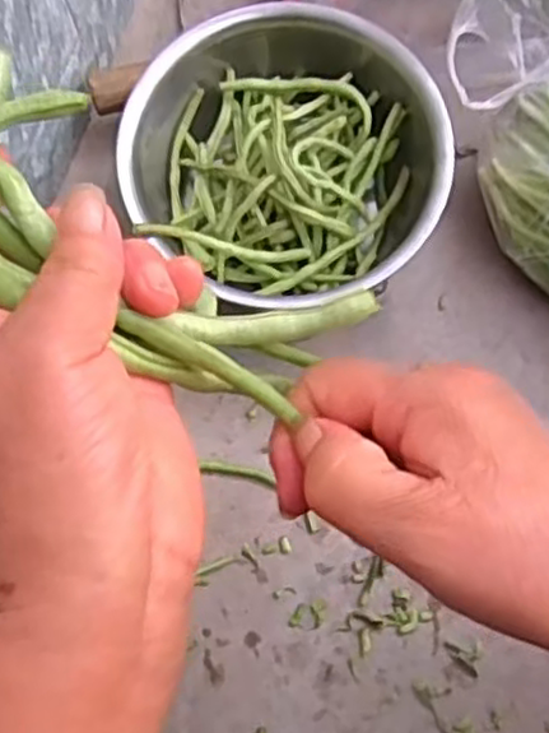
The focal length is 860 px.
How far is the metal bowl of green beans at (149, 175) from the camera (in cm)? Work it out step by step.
Edges: (114, 156), (454, 156)
True size ~ 28.9 cm
Size in the image = 454 - 114 = 340 px
Distance from the camera = focal length * true size / size in the image = 860 * 28.9 / 340 = 73.1 cm
